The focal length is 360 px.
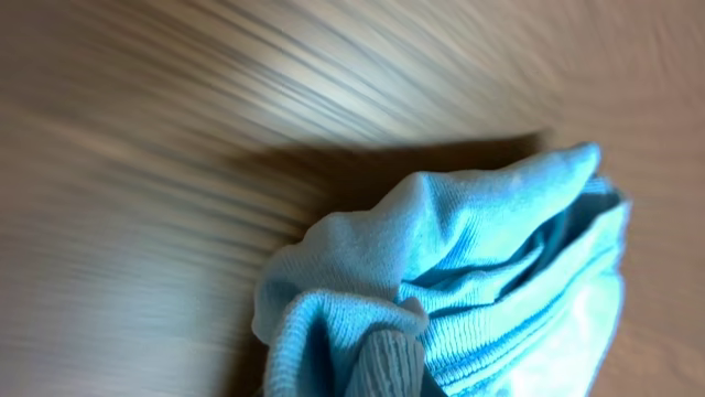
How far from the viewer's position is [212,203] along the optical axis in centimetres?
12.5

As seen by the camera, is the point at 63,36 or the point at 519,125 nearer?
the point at 63,36

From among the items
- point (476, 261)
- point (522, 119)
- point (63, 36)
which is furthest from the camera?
point (522, 119)

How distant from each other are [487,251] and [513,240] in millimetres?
12

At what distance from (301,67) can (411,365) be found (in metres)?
0.096

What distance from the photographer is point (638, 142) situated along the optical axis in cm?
17.2

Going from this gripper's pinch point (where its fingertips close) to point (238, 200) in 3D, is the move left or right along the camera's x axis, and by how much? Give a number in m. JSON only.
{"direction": "left", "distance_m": 0.040}

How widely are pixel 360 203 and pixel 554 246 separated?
8.2 centimetres

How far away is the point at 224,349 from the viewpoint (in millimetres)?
145

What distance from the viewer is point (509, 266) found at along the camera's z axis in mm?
136

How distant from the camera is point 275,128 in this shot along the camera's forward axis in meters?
0.123

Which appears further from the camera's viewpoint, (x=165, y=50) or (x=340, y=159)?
(x=340, y=159)

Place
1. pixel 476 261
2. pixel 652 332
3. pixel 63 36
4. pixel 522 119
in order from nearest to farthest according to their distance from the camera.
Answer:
pixel 63 36, pixel 476 261, pixel 522 119, pixel 652 332

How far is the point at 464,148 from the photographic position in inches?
5.74

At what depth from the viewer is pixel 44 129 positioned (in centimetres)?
10.5

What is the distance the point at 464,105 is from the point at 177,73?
0.102 meters

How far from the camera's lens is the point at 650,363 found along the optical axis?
239 millimetres

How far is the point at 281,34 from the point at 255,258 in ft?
0.261

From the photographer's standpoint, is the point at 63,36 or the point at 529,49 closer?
the point at 63,36

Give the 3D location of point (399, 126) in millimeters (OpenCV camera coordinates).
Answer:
(17, -28, 135)

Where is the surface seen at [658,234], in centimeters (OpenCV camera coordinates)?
(17.0, 1.9, 19.8)

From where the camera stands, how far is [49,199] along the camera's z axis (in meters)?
0.111

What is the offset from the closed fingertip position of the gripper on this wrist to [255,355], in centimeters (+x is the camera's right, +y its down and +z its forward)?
(-4.1, 3.2, 5.5)

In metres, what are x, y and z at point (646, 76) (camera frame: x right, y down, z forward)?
(0.132, -0.056, 0.160)

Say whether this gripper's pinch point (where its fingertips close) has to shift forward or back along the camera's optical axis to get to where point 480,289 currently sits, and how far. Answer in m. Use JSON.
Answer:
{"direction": "forward", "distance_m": 0.035}

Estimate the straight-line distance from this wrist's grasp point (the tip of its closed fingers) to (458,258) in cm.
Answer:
4.8
